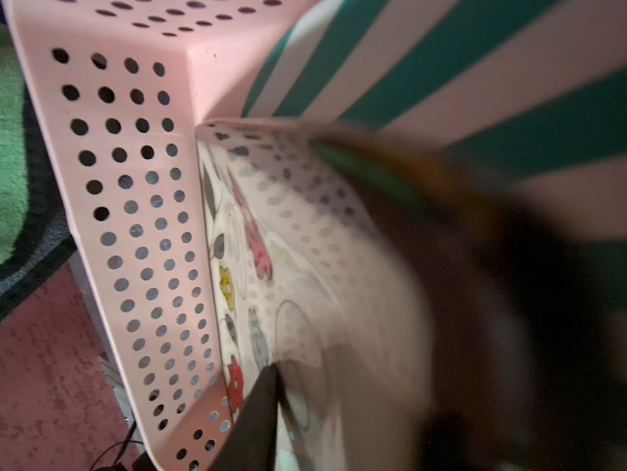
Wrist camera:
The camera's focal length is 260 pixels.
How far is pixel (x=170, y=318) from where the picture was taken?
Around 188 mm
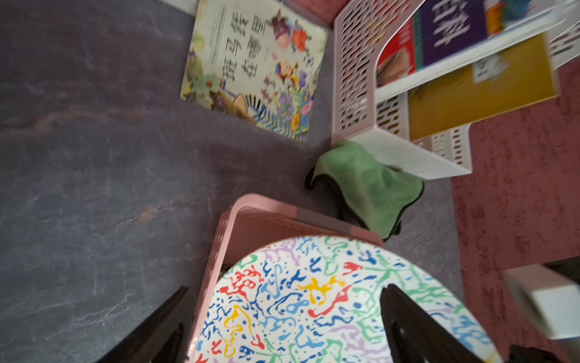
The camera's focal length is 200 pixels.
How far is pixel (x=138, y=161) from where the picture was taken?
Around 214 mm
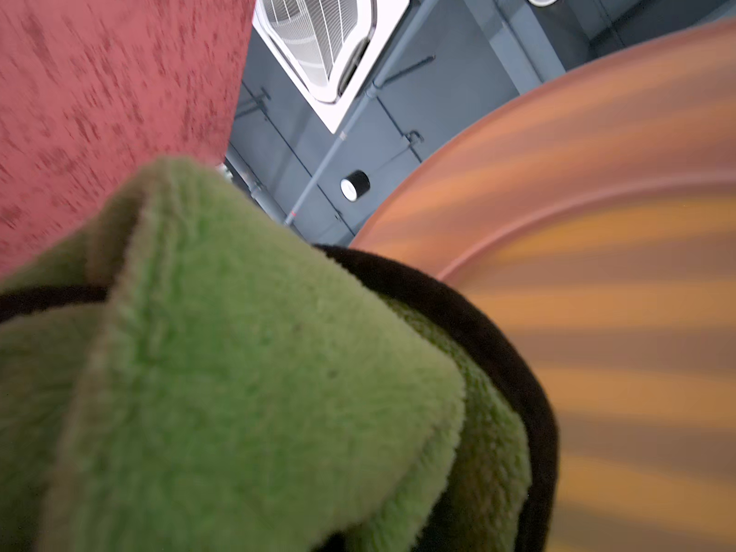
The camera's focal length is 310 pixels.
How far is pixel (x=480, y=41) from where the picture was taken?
Around 1963 mm
